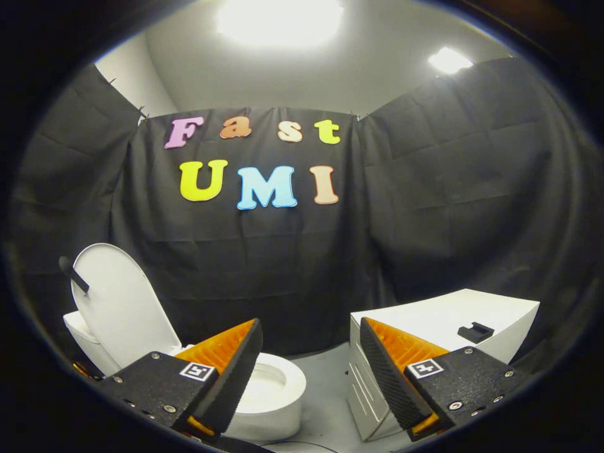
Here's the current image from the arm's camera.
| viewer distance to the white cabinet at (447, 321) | 354mm |
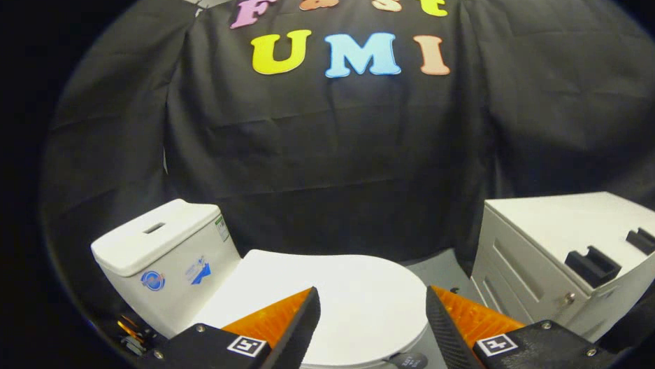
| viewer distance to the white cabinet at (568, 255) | 135mm |
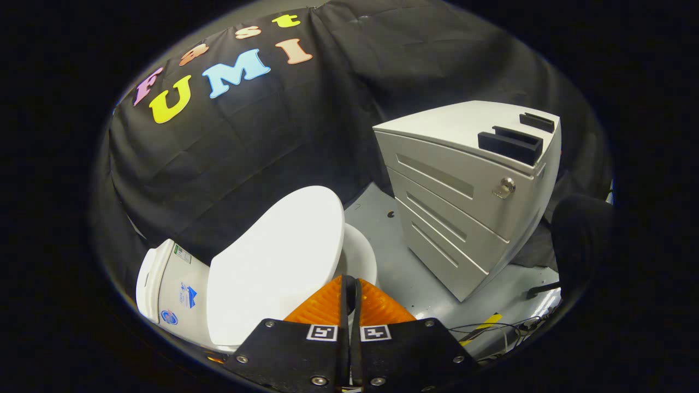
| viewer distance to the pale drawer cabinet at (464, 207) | 240mm |
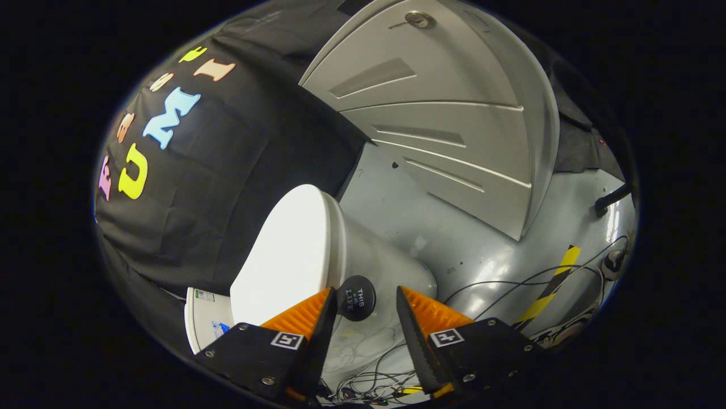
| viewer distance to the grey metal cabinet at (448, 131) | 173mm |
